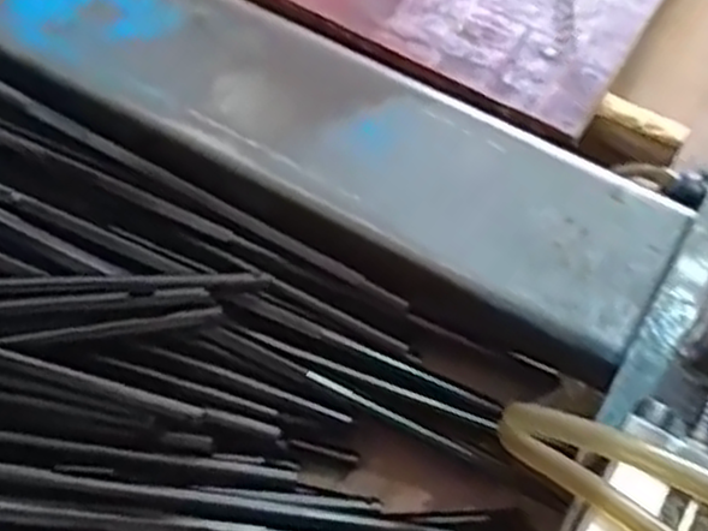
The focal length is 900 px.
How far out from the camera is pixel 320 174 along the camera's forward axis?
0.40 meters

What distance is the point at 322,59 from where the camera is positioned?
16.23 inches

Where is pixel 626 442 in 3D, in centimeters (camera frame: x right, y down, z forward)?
(8.1, 5.3, 26.4)

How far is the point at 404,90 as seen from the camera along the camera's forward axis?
1.322 feet

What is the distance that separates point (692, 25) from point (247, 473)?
363mm

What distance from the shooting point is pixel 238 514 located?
0.39 meters

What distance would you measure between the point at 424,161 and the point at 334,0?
9.7 cm

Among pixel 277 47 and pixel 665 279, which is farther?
pixel 277 47

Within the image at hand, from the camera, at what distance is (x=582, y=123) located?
0.40 metres

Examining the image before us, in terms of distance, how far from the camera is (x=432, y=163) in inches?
15.57

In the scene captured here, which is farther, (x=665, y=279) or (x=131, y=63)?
(x=131, y=63)

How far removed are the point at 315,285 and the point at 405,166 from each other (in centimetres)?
7.1

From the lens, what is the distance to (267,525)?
0.39m

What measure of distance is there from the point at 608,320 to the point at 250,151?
0.553 ft

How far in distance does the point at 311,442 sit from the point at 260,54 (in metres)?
0.18

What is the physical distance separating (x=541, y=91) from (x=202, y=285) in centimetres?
17.5

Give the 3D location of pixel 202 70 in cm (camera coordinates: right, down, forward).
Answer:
(-6.8, -8.8, 41.2)

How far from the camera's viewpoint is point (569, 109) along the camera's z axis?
40.3 centimetres

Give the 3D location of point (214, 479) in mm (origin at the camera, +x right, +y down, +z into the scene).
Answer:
(-59, 91, 391)

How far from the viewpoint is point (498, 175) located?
392mm
